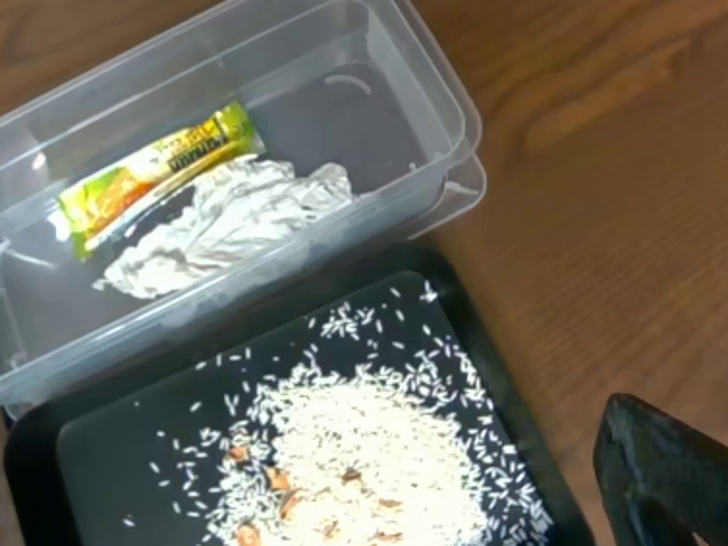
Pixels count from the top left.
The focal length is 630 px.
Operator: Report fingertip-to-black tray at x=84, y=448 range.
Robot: It's 0.322m.
